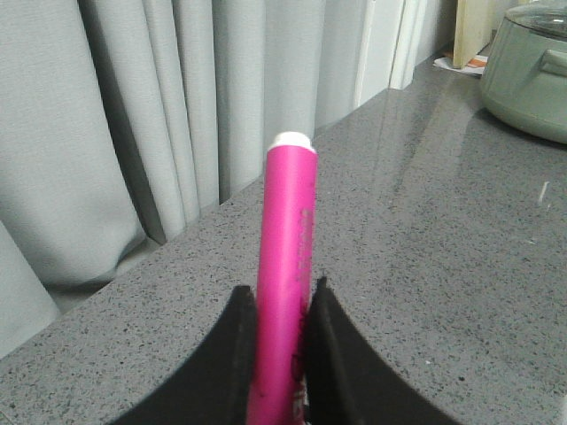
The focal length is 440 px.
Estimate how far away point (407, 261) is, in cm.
37.7
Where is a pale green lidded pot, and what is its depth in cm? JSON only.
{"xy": [532, 71], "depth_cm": 54.4}
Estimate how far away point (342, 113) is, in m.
0.647
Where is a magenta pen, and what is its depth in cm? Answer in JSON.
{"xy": [285, 274], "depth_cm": 10.5}
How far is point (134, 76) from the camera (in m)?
0.323
